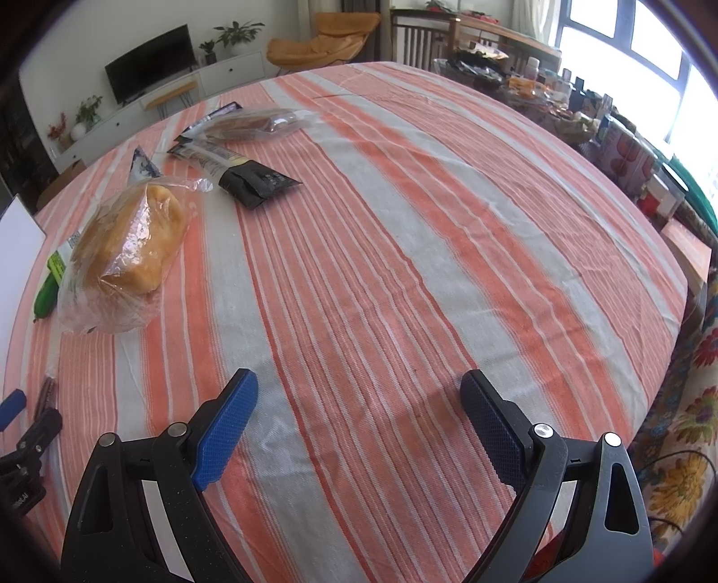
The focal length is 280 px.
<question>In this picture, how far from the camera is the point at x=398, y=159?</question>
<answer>about 8.0 in</answer>
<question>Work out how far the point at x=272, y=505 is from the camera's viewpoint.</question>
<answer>about 3.4 in</answer>
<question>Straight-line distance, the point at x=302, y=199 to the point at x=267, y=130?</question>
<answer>about 4.1 in</answer>
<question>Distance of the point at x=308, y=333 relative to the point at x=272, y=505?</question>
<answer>about 3.2 in</answer>
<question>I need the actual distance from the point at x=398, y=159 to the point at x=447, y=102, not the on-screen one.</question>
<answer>about 7.9 in</answer>
